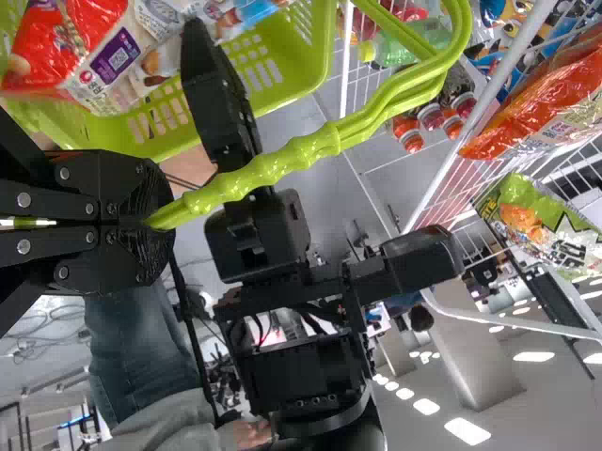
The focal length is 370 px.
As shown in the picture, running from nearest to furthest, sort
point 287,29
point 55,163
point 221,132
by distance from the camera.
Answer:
point 55,163 → point 221,132 → point 287,29

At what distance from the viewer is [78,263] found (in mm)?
140

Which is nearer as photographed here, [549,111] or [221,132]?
[221,132]

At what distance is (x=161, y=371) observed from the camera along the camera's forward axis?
40.84 inches

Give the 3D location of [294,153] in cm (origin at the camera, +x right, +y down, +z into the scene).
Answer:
(-0.3, -3.3, 18.0)

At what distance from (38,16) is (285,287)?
21.3cm

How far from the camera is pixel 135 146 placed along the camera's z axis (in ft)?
1.234

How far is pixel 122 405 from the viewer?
3.193ft

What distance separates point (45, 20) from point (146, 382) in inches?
39.91

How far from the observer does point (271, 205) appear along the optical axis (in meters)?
0.224

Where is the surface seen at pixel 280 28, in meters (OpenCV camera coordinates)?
(-0.020, -0.202, 0.384)

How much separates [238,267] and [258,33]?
281mm

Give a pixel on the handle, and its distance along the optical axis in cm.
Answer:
(274, 161), 18.2 cm

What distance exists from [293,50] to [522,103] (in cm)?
24.9

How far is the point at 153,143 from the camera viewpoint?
37.4 centimetres

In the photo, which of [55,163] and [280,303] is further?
[280,303]

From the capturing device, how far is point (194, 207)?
18.5 centimetres

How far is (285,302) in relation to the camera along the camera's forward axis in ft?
0.813
